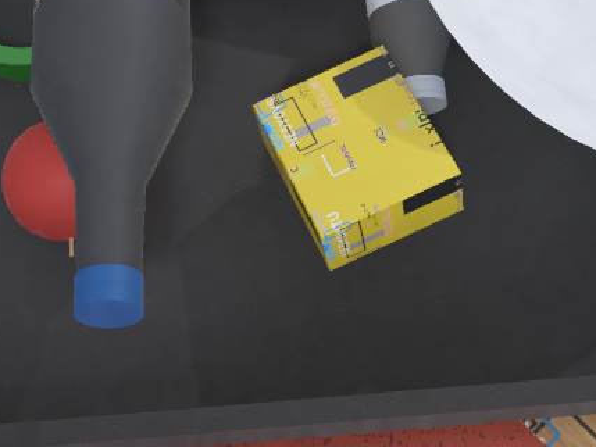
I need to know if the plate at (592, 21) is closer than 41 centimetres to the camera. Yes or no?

No

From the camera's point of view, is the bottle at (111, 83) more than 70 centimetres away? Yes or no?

No

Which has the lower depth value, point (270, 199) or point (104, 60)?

Point (104, 60)

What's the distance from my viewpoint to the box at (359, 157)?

Around 59.2 centimetres

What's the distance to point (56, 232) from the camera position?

Around 61.1 centimetres

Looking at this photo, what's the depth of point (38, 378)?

Around 63.4 centimetres

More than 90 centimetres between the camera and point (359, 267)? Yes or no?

No

